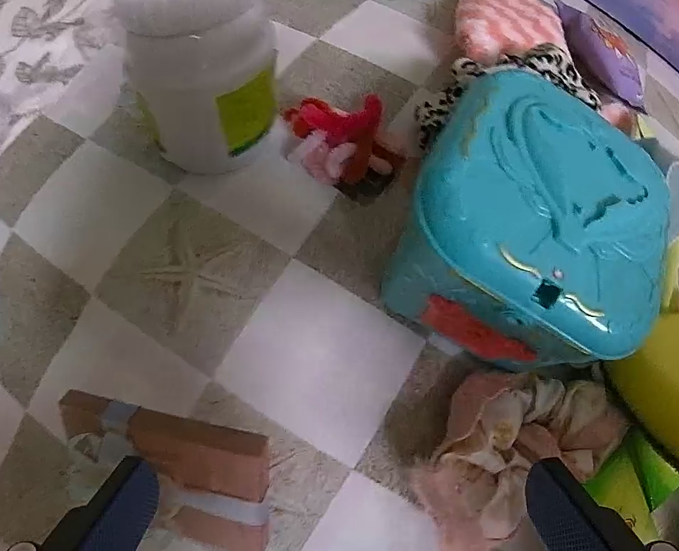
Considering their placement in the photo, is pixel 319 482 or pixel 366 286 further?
pixel 366 286

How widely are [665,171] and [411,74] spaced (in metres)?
0.15

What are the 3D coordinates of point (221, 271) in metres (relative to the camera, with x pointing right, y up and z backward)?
(-0.049, 0.002, -0.178)

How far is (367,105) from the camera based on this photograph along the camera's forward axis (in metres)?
0.19

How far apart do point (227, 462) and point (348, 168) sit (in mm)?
131

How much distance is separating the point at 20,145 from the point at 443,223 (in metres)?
0.23

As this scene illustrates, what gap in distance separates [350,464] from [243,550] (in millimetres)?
56

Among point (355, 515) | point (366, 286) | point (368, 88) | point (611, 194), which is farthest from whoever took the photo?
point (368, 88)

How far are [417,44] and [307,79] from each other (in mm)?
76

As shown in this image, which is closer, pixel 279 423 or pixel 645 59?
pixel 279 423

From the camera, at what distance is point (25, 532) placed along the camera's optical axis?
5.10 inches

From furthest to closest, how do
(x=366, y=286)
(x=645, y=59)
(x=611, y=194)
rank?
(x=645, y=59) > (x=366, y=286) > (x=611, y=194)

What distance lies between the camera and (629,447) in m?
0.15

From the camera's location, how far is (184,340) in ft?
0.55

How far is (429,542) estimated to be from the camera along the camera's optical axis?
0.15m

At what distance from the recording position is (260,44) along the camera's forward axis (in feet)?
0.46

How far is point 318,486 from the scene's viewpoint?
153mm

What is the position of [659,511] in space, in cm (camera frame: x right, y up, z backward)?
(17.2, -11.8, -15.9)

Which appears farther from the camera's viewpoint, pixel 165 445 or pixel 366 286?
pixel 366 286

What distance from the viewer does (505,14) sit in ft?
0.66

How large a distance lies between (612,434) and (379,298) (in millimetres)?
114

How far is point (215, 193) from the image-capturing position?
0.623ft

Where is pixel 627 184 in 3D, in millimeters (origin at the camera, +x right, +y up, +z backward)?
(87, 31, -110)
